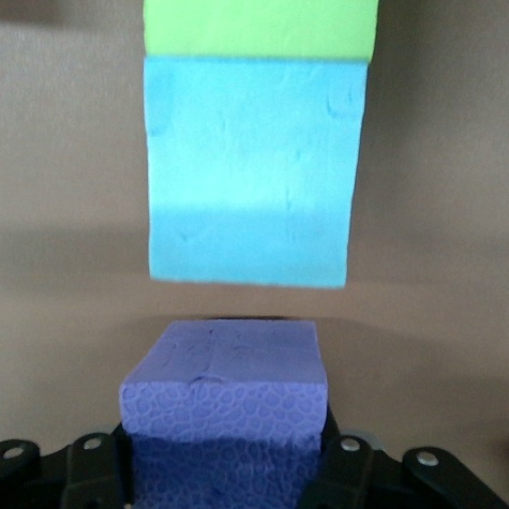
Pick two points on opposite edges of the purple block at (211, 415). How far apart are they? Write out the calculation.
Physical span ~ 5.7 cm
Opposite edges: (122, 415), (324, 417)
Span in pixels = sqrt((324 - 122)**2 + (417 - 415)**2) = 202 px
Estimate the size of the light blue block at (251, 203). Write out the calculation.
Physical span ~ 6.5 cm
Opposite edges: (249, 283), (255, 60)
Span in pixels = sqrt((255 - 249)**2 + (283 - 60)**2) = 223 px
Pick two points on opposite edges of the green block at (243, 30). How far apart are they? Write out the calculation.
Physical span ~ 6.1 cm
Opposite edges: (145, 30), (374, 30)
Span in pixels = 374 - 145 = 229 px
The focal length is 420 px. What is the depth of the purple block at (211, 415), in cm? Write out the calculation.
Distance from the camera = focal length * physical span / span in pixels = 420 * 5.7 / 202 = 11.9 cm
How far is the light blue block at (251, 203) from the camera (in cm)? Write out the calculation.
Distance from the camera = focal length * physical span / span in pixels = 420 * 6.5 / 223 = 12.2 cm
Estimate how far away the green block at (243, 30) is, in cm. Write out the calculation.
Distance from the camera = focal length * physical span / span in pixels = 420 * 6.1 / 229 = 11.2 cm
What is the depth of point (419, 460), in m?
0.108
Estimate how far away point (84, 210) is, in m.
0.178
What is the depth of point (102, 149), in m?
0.171
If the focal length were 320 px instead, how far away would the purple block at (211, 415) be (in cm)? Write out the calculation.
Distance from the camera = focal length * physical span / span in pixels = 320 * 5.7 / 202 = 9.0 cm
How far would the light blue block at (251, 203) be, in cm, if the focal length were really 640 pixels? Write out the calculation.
Distance from the camera = focal length * physical span / span in pixels = 640 * 6.5 / 223 = 18.7 cm
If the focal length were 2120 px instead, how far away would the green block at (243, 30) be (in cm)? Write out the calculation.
Distance from the camera = focal length * physical span / span in pixels = 2120 * 6.1 / 229 = 56.5 cm
